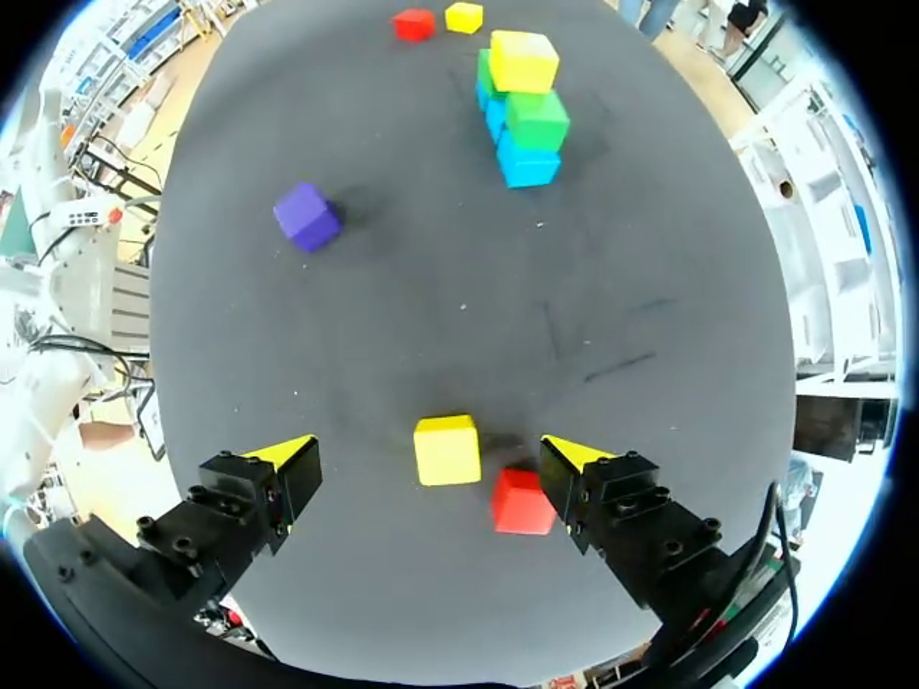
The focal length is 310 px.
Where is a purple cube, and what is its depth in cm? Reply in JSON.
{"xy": [308, 221], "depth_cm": 15.6}
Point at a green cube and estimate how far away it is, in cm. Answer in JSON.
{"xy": [537, 118], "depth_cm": 12.6}
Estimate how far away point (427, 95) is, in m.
0.193
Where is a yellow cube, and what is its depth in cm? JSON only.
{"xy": [448, 460], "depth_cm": 14.2}
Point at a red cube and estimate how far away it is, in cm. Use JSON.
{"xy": [521, 508], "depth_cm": 13.9}
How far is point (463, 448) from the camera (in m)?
0.142
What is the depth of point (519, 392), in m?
0.174
